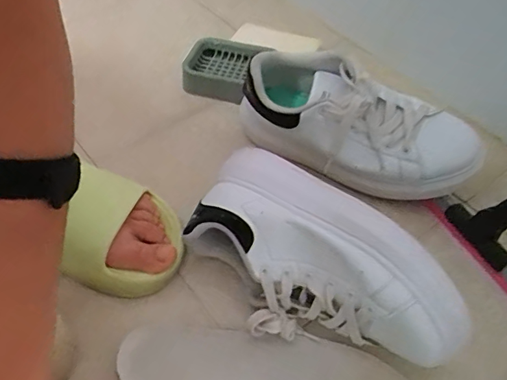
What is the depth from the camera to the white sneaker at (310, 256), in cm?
40.1
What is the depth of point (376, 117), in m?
0.449
